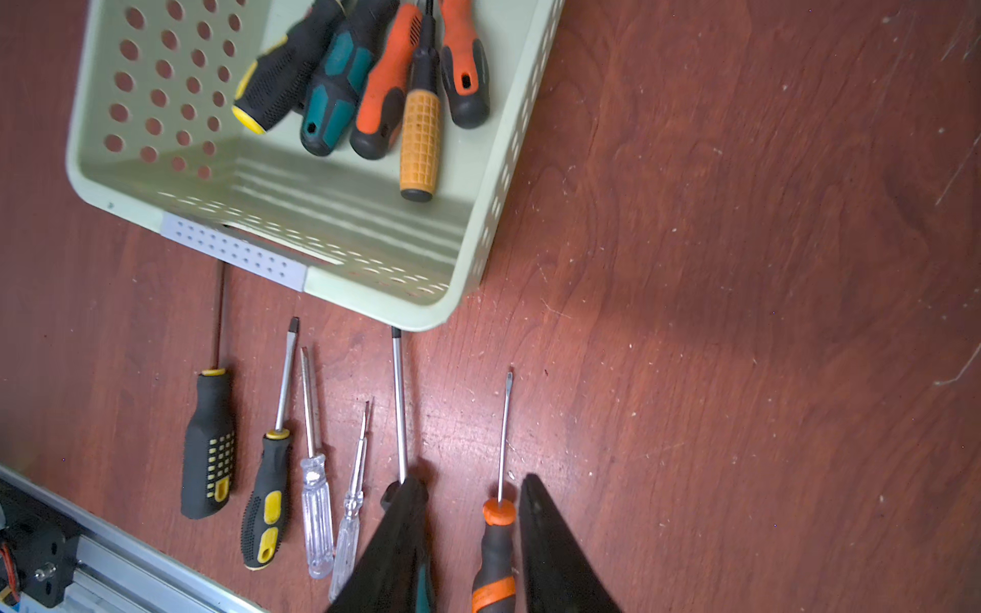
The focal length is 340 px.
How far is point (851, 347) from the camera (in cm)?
17.3
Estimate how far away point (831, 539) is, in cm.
17.9
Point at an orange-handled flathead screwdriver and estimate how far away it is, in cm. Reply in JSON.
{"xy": [383, 100], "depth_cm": 19.5}
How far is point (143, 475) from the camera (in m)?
0.275
